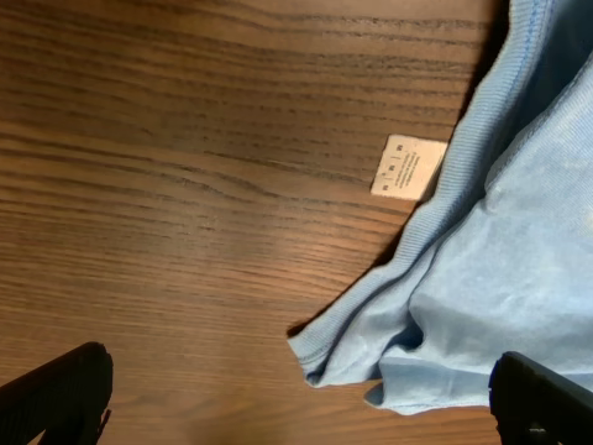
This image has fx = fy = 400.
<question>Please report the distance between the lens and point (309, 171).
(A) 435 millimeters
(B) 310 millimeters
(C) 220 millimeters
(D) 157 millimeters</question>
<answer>D</answer>
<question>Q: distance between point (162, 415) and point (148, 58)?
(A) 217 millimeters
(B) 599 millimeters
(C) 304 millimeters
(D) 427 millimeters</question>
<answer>A</answer>
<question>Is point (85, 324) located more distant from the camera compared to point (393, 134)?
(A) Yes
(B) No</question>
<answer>A</answer>
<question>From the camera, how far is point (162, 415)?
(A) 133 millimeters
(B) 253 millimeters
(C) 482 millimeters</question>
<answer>B</answer>
